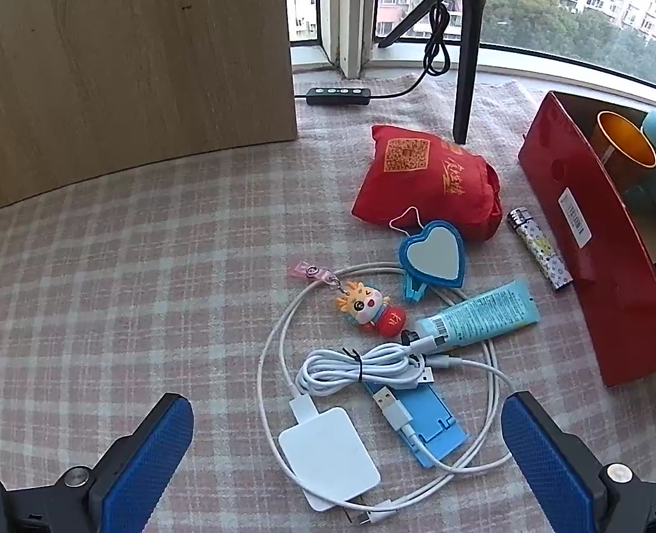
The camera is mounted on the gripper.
How far does pixel x=471, y=281 lie from the point of view of this shot? Answer in a sentence.
That's 27.8 cm.
At what distance from the camera does pixel x=422, y=343 appear? Tell me briefly.
Close to 22.0 cm.
How far would I have to move to get from pixel x=471, y=281 to pixel x=347, y=277 in a straight line? Answer in a sentence.
It comes to 9.8 cm.
Estimate, in the real 3D scene, the distance from pixel x=628, y=350 to pixel x=67, y=294. Tell me briefly.
About 46.5 cm.
Depth estimate for pixel x=67, y=294, please. Answer in a sentence.
I'd estimate 28.2 cm.
From this vantage point, how far off is pixel x=585, y=117? Tell me briefly.
About 28.6 cm.
Where along the depth axis is pixel x=347, y=277, counting from the camera? Tell me briefly.
Looks like 28.2 cm.
